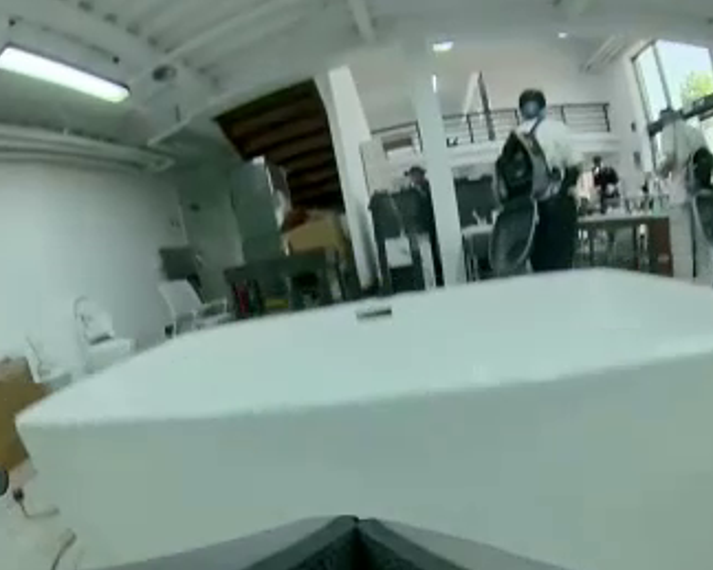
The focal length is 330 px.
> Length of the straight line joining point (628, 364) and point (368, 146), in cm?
459.0 cm
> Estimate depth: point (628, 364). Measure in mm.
283 mm
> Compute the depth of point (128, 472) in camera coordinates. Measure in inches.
15.9 in
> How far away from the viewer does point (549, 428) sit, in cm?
29.4 cm
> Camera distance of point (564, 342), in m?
0.386 m
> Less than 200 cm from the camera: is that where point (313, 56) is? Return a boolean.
false
